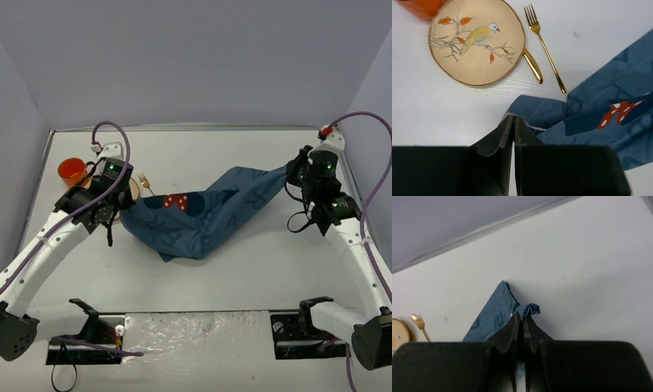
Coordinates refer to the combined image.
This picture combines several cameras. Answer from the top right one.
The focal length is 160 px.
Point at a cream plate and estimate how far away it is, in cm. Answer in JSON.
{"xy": [477, 43], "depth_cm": 35.2}
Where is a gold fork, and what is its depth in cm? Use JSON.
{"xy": [545, 49], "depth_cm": 36.4}
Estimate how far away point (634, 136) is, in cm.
35.7
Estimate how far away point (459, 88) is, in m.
0.355
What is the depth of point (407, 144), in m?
0.349
